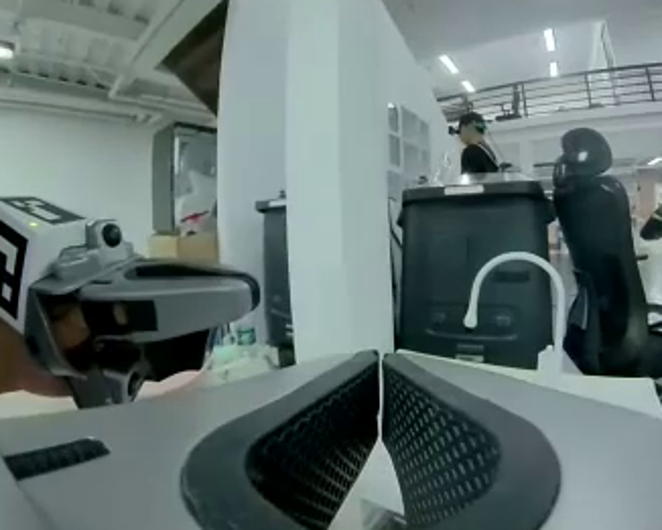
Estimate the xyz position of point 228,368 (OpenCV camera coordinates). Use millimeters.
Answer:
(-319, 324, 958)

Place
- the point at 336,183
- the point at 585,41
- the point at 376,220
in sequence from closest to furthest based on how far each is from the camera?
the point at 336,183 → the point at 376,220 → the point at 585,41

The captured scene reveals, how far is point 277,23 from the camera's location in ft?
5.202

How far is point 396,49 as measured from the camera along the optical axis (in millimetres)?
2636

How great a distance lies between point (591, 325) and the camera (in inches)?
33.19

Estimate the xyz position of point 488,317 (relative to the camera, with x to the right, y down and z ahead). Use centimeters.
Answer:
(53.2, 19.8, 98.3)

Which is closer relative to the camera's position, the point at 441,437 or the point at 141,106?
the point at 441,437

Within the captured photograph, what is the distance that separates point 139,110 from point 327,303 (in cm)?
365.9

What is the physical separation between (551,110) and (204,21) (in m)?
5.786

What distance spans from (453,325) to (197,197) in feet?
6.737

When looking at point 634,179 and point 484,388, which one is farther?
point 634,179

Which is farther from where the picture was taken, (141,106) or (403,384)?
(141,106)

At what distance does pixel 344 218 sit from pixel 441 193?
382 millimetres

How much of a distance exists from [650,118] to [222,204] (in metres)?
6.659

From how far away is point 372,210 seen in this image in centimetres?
88.0

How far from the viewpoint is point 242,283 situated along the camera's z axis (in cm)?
18.4

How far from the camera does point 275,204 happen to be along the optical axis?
54.76 inches

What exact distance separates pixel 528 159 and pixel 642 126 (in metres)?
2.263

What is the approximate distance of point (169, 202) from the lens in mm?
2194

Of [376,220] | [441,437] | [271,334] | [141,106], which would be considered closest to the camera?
[441,437]

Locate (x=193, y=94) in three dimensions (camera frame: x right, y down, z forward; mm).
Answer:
(-1499, -1708, 2824)

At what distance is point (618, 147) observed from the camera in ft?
12.368

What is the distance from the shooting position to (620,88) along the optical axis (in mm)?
3419
